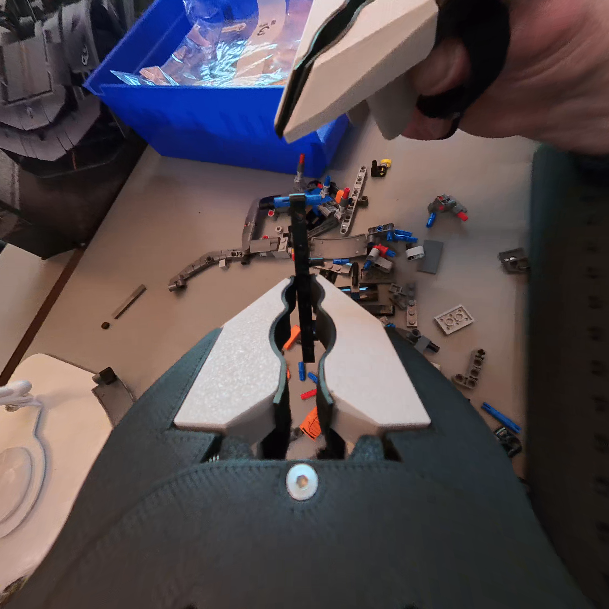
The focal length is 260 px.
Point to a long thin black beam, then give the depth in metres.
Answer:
(301,250), 0.121 metres

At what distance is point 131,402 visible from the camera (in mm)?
245

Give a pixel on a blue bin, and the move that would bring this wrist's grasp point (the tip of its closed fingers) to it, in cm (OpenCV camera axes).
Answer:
(204, 118), offset (-10.5, -18.0, 11.7)

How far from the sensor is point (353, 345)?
3.41 inches

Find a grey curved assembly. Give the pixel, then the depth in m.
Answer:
[211, 260], 0.280 m

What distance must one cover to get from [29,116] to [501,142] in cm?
50.0

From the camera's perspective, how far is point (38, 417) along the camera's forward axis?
262 millimetres

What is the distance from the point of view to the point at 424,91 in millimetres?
122

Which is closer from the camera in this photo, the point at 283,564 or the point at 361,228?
the point at 283,564

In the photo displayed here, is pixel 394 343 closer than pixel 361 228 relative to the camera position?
Yes

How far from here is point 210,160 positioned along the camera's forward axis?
0.344 metres

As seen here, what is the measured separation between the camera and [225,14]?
337 mm

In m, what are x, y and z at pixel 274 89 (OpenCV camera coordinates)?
(-0.023, -0.170, 0.202)

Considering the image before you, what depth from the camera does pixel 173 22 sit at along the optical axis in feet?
1.142

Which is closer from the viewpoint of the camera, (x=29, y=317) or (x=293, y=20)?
(x=293, y=20)

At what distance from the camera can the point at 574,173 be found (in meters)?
0.206

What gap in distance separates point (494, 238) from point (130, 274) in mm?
388

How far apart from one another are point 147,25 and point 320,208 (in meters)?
0.349

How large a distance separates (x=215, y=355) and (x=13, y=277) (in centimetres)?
48.6

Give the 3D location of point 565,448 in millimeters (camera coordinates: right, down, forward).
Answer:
(153, 84, 150)
